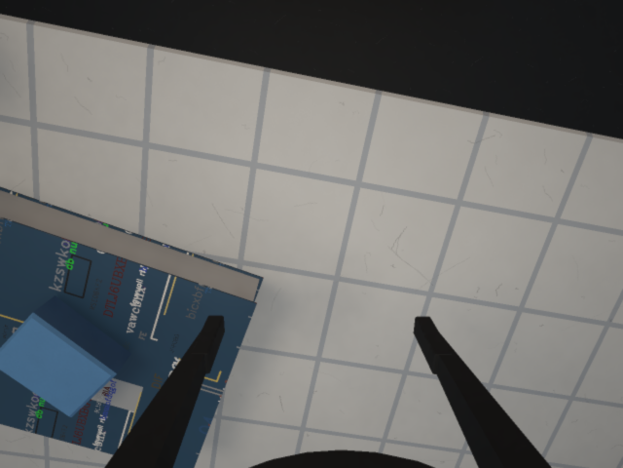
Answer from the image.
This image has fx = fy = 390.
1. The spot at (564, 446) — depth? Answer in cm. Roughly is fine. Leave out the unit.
27
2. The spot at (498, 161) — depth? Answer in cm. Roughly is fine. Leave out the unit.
21
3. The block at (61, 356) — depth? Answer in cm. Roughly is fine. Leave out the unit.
18
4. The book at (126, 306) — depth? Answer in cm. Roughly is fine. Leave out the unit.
20
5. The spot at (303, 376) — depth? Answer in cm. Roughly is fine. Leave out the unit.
25
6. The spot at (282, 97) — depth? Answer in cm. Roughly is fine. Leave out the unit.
20
